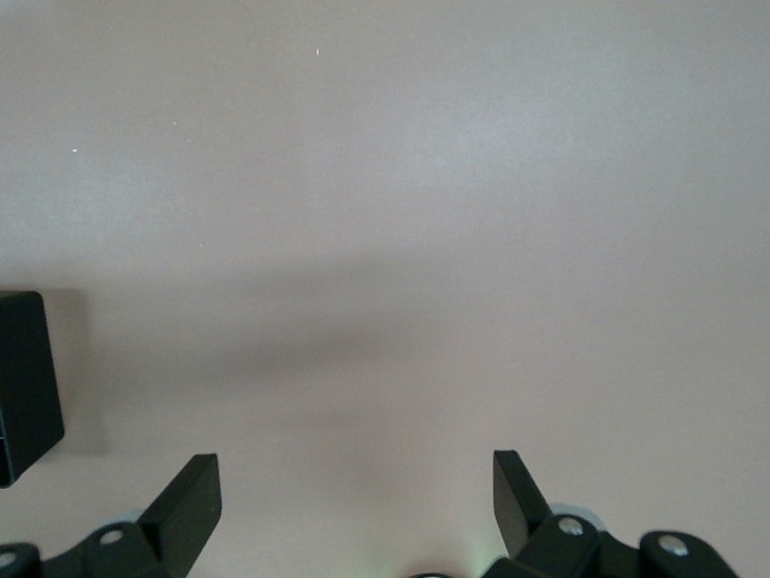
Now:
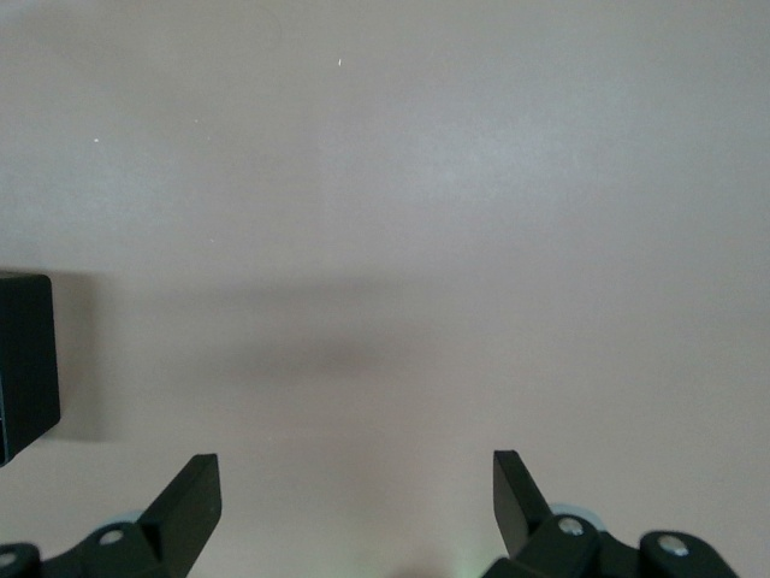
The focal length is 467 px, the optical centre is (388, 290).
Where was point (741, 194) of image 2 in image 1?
[743, 161]
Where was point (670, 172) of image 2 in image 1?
[668, 144]
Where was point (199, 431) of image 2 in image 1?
[203, 437]
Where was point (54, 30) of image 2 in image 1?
[20, 38]
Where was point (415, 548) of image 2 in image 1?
[429, 540]
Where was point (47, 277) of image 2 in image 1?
[38, 293]
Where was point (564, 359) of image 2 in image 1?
[568, 343]
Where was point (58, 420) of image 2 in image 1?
[62, 435]
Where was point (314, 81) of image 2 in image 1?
[292, 73]
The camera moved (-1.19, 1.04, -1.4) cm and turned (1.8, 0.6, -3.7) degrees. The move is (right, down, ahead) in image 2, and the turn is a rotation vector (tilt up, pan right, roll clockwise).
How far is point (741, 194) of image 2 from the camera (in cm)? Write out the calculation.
Same point in image 1: (743, 161)
Lens distortion: small
Corrected for the turn = (743, 161) rotated by (-1.8, -0.6, 3.7) degrees = (740, 200)
Parallax in y = 200 − 194 = 6 px, too small to triangulate
Depth by eye ≈ 57.4 cm
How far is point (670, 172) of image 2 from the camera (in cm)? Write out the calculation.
Same point in image 1: (668, 144)
Lens distortion: small
Corrected for the turn = (668, 144) rotated by (-1.8, -0.6, 3.7) degrees = (667, 179)
Parallax in y = 179 − 172 = 7 px, too small to triangulate
Depth by eye ≈ 57.4 cm
